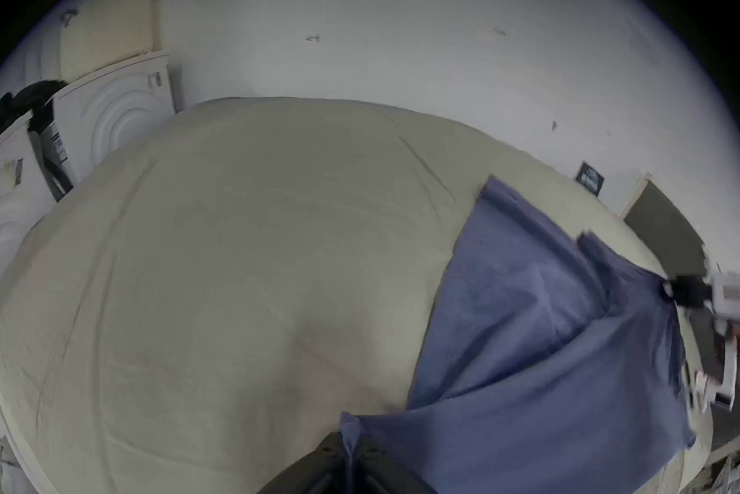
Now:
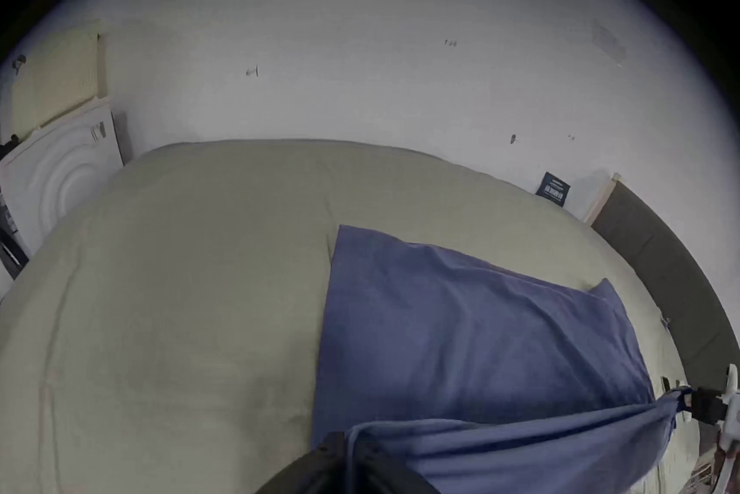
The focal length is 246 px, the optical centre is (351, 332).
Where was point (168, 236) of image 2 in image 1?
[256, 144]
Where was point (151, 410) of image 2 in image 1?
[253, 243]
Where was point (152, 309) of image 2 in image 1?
[251, 182]
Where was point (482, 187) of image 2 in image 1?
[525, 161]
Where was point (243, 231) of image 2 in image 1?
[333, 146]
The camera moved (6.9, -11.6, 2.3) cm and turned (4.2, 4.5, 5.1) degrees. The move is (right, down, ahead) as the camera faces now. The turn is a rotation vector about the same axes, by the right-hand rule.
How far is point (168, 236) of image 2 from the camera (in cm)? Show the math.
In image 1: (256, 144)
Lens distortion: too large to triangulate
Depth by eye ≈ 27.6 cm
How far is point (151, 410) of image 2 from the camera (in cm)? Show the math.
In image 1: (253, 243)
Lens distortion: too large to triangulate
Depth by eye ≈ 15.6 cm
